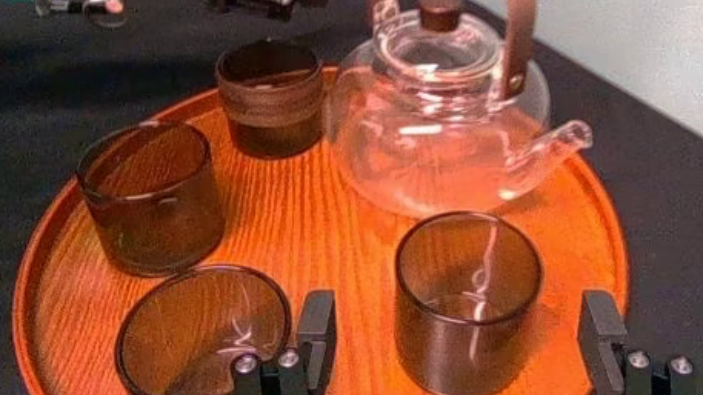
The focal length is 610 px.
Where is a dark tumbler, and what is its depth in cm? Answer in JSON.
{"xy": [469, 272], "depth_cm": 31.1}
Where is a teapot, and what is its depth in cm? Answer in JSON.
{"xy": [439, 103], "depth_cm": 34.2}
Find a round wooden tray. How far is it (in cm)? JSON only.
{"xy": [299, 225], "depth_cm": 36.7}
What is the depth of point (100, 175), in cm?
33.2
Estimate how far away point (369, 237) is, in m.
0.36
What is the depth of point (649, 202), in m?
0.40
